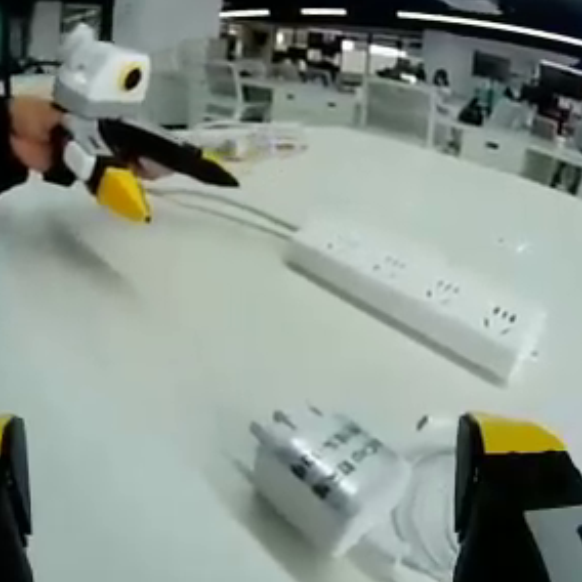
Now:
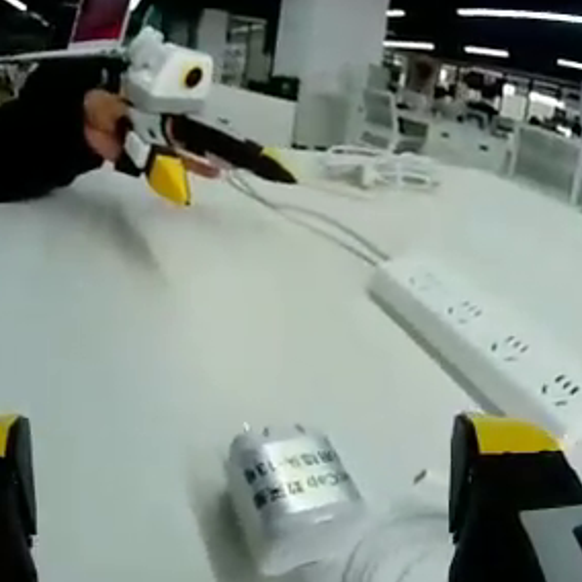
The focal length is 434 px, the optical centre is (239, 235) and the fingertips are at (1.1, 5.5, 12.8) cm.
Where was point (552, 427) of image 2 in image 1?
[499, 355]
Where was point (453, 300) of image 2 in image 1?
[375, 257]
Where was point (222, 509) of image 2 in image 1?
[258, 506]
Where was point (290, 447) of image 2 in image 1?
[320, 432]
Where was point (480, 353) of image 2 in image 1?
[417, 301]
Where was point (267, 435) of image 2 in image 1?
[292, 426]
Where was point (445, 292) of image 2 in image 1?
[364, 251]
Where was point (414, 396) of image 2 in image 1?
[371, 353]
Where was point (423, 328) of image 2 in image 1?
[350, 288]
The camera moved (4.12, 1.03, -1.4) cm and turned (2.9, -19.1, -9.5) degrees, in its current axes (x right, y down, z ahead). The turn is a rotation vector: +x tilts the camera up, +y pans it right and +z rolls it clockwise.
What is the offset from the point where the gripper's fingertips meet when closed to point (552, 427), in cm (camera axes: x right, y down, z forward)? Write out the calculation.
Match in image 1: (499, 355)
Lens distortion: too large to triangulate
Depth ≈ 16.5 cm
Right of the camera ≈ 16.3 cm
Down from the camera ≈ 10.0 cm
Offset = (right, down, depth) − fingertips = (16.3, 10.0, 16.5) − (1.1, 5.5, 12.8) = (15.2, 4.5, 3.7) cm
If I closed now, would that point be between the fingertips? no
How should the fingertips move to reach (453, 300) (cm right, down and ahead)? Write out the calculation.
Match in image 1: (375, 257)
Lens distortion: too large to triangulate
Depth ≈ 27.0 cm
Right of the camera ≈ 14.8 cm
Down from the camera ≈ 4.5 cm
Offset = (right, down, depth) − fingertips = (14.8, 4.5, 27.0) − (1.1, 5.5, 12.8) = (13.7, -1.0, 14.2) cm
If I closed now, would that point be between the fingertips? no
